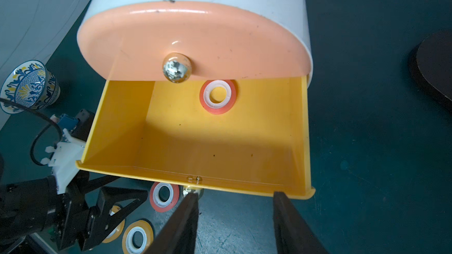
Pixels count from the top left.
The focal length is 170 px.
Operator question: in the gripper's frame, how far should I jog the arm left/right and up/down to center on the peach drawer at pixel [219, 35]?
1.1cm to the left and 7.7cm up
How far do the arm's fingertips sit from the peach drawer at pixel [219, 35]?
9.4cm
